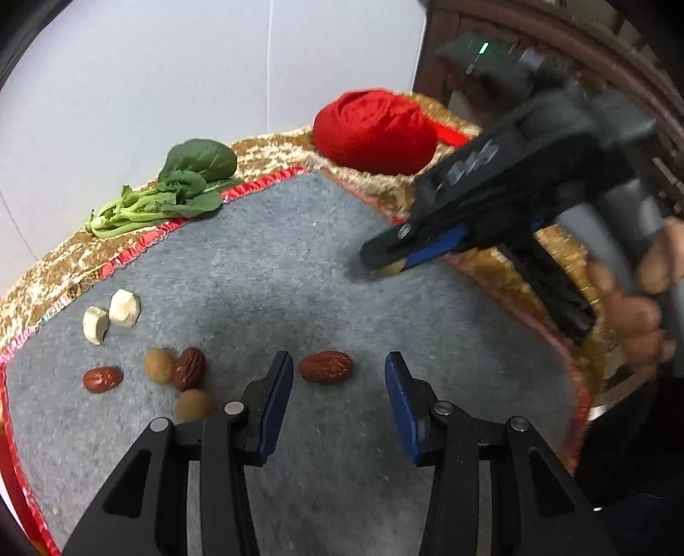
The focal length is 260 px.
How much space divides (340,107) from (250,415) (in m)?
0.288

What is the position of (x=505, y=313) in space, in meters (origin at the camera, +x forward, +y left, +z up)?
(0.176, -0.126, -0.016)

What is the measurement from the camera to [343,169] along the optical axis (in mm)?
277

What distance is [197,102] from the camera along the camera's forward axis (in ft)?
0.684

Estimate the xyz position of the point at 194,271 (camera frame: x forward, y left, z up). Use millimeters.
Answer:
(174, 107, 15)

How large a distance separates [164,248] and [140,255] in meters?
0.024

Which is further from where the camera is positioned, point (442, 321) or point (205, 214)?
point (205, 214)

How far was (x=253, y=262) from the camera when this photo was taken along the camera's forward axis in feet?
0.609

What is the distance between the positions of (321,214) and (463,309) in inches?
5.44

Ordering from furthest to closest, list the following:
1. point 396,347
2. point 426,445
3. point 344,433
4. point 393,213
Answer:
point 393,213
point 396,347
point 344,433
point 426,445

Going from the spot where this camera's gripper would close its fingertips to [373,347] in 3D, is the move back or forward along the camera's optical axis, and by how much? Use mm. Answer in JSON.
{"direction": "forward", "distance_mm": 28}

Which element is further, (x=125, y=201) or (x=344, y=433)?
(x=125, y=201)

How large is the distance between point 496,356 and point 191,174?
26.8 centimetres

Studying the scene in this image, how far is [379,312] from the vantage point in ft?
0.569

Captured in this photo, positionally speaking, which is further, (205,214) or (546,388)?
(205,214)

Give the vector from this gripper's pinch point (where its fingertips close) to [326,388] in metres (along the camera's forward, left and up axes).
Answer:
(0.009, 0.008, -0.018)

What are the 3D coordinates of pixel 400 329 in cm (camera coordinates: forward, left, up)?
(16.6, -3.8, -2.3)

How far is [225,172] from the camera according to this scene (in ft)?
0.653

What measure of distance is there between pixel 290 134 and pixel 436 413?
377 millimetres

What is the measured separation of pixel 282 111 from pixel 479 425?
38.6 cm

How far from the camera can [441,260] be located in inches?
7.94

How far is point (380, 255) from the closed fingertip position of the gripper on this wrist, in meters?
0.059

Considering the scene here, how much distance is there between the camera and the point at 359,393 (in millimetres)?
140

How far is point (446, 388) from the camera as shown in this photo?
0.142m

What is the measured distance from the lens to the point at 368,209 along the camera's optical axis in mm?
231

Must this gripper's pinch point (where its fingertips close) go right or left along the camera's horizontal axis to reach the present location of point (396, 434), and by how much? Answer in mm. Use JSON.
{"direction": "right", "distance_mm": 30}

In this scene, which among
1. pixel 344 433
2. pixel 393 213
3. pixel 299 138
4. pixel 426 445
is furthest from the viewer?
pixel 299 138
